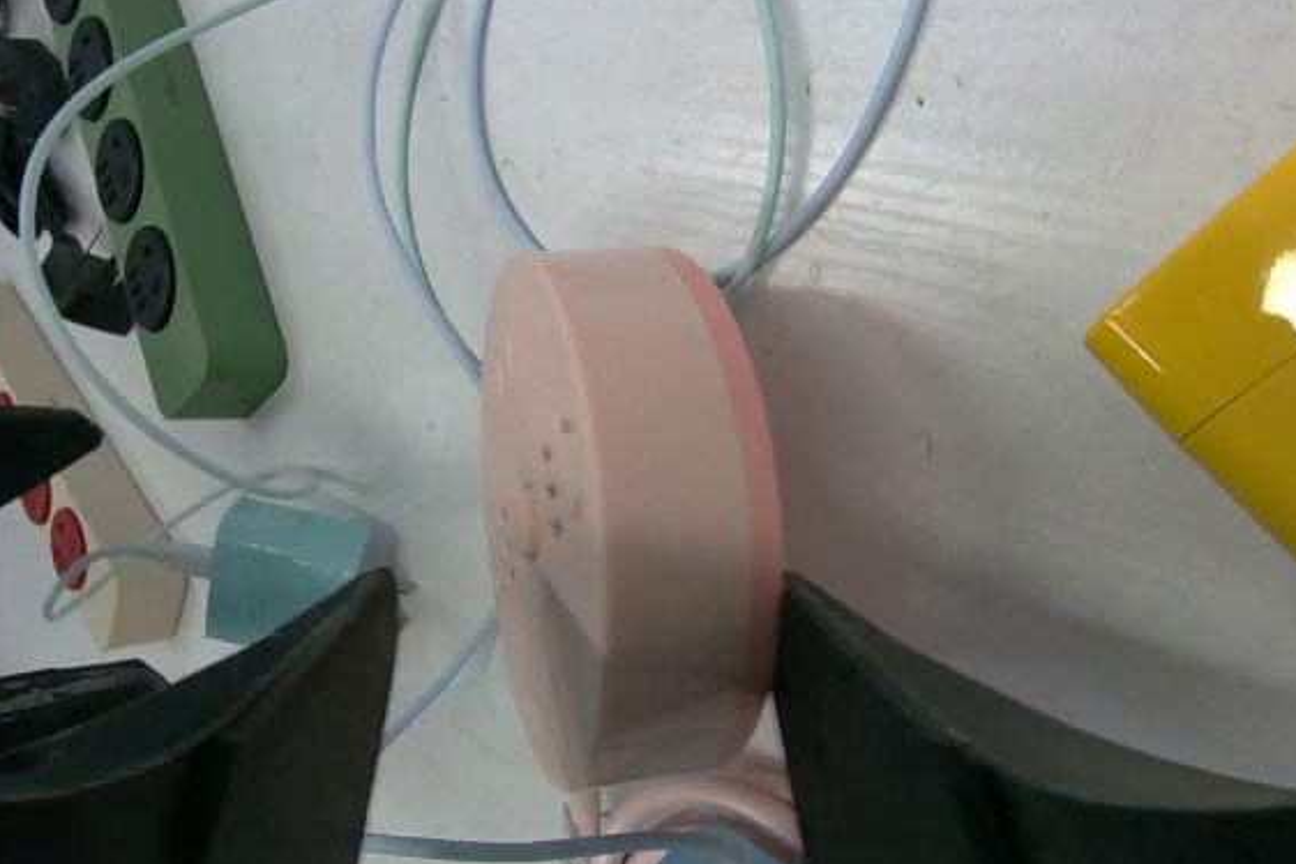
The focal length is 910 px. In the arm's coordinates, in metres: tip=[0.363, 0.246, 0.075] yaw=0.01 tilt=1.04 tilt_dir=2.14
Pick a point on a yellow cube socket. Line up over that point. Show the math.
Yellow cube socket: at (1207, 337)
Going straight down, the gripper lands at: (579, 593)
Offset right in the picture ≈ 0.085 m
Offset up in the picture ≈ 0.036 m
Picture right, in the arm's axes = (cos(yaw), sin(yaw)) = (cos(0.01), sin(0.01)) = (1.000, 0.010)
Picture up, in the arm's axes = (-sin(yaw), cos(yaw)) = (-0.010, 1.000)
Move = offset right × picture right + offset up × picture up = 0.085 × (1.000, 0.010) + 0.036 × (-0.010, 1.000) = (0.085, 0.037) m
Goal = tip + move = (0.363, 0.246) + (0.085, 0.037) = (0.448, 0.283) m
Distance to move = √(0.085² + 0.037²) = 0.093 m
Already lined up (within 0.02 m)? 0.093 ≥ 0.02, so no
